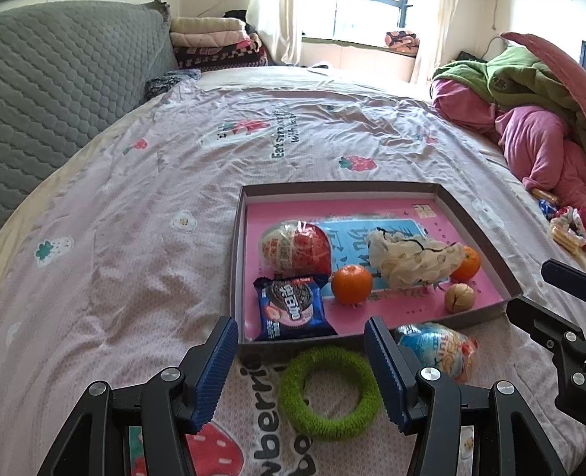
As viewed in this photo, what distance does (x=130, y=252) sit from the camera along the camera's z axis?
10.98 inches

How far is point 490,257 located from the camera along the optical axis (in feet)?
0.875

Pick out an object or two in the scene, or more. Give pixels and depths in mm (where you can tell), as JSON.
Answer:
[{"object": "bed", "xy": [135, 216], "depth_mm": 326}, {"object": "shallow box", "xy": [459, 244]}, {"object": "fuzzy green ring", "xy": [330, 393]}, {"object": "snack bag", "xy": [442, 347], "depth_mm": 159}]

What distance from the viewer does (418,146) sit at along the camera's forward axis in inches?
21.50

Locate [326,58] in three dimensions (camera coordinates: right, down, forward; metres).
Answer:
(0.330, -1.884, 2.310)

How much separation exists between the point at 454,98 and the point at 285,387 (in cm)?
104.0

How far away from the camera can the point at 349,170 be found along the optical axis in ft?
1.471

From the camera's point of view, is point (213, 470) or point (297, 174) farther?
point (297, 174)

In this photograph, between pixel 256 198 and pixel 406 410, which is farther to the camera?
pixel 256 198

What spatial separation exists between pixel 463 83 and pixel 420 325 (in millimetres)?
1016

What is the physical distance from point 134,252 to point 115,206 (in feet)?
0.418

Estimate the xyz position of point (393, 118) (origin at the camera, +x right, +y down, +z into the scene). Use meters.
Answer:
(0.282, -0.348, 0.673)

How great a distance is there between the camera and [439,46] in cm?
197.4

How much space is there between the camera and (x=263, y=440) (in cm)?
15.0

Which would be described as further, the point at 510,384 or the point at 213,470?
the point at 213,470

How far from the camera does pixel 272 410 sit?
0.556 ft

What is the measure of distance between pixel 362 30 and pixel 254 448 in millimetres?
3790

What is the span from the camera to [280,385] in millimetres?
189
